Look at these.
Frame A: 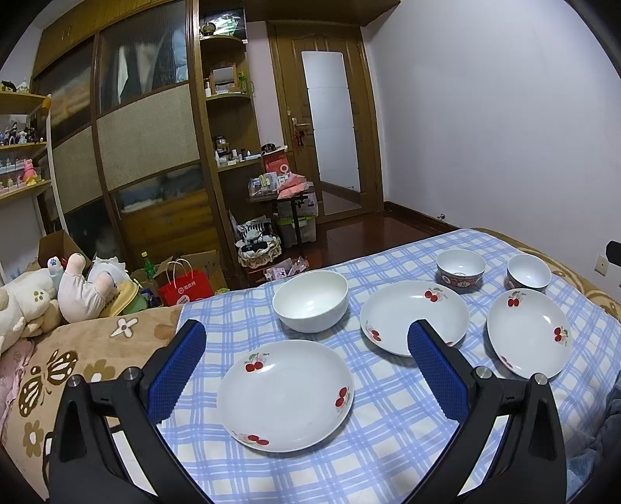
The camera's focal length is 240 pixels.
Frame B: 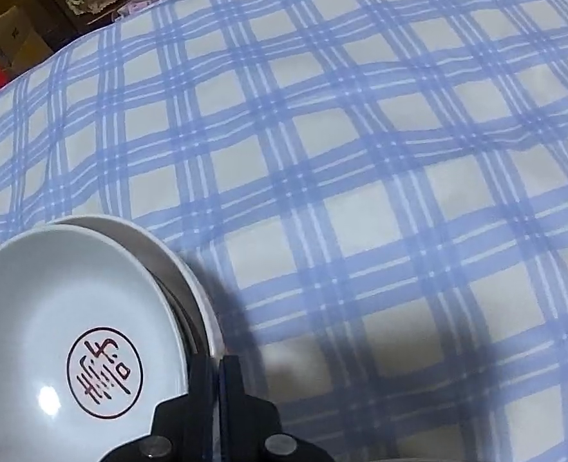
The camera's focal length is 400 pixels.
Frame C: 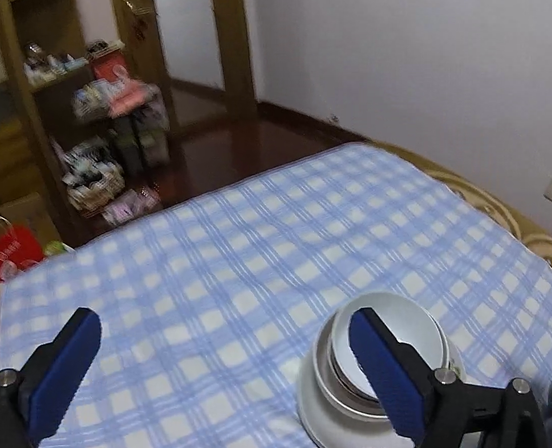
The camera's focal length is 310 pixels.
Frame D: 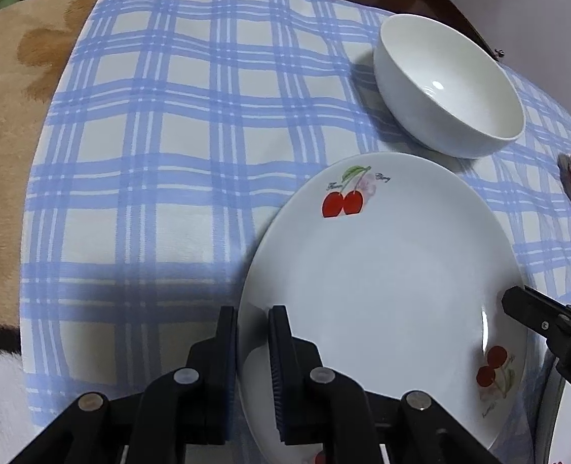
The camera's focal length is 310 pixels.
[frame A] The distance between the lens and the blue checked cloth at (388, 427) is 0.2 m.
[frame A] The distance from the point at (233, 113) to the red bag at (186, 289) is 1.2 m.
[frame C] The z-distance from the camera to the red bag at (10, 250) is 0.7 m.
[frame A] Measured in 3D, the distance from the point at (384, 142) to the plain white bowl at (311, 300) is 2.2 m.
